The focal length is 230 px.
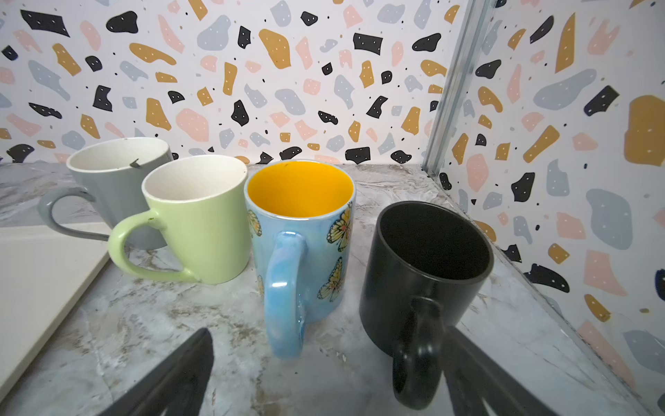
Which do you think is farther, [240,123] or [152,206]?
[240,123]

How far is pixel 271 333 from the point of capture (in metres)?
0.133

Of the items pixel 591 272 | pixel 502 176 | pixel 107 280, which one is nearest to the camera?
pixel 107 280

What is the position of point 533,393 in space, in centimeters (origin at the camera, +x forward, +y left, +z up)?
(18.0, -15.9, -13.4)

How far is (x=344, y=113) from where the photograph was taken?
1.502 feet

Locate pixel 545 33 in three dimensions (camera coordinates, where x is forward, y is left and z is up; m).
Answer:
(0.305, -0.286, 0.212)

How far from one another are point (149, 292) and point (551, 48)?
1.765 feet

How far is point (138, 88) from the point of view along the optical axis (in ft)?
1.332

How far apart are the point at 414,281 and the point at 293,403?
0.394 ft

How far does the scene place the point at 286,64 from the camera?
40.7 cm

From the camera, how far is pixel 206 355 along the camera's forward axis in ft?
0.296

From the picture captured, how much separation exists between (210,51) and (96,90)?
0.212 metres

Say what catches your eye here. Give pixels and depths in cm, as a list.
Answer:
- black mug (428, 259): 22.0 cm

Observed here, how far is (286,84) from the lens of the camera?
0.423 metres

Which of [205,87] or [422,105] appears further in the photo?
[422,105]

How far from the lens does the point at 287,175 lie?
0.208 m

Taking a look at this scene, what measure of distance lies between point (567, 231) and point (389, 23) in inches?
15.04

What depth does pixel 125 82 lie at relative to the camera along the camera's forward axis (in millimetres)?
400
